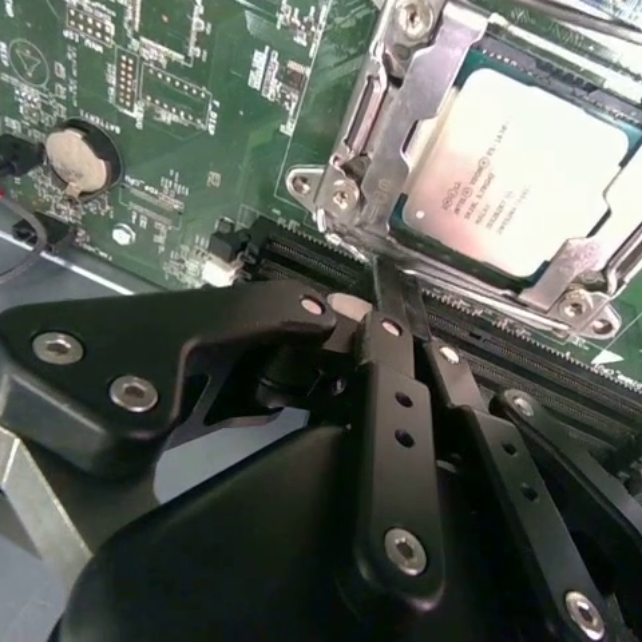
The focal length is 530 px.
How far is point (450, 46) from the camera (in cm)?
11.2
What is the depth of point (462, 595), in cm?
6.9
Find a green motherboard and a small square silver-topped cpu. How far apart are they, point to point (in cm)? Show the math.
Green motherboard: pixel (216, 94), depth ≈ 14.0 cm
Small square silver-topped cpu: pixel (516, 170), depth ≈ 12.4 cm
Offset in the image plane ≈ 7.9 cm
Depth offset = 14.0 - 12.4 = 1.6 cm
Distance = √(offset in the image plane² + depth offset²) = √(7.9² + 1.6²) = 8.1 cm
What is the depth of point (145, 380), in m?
0.072
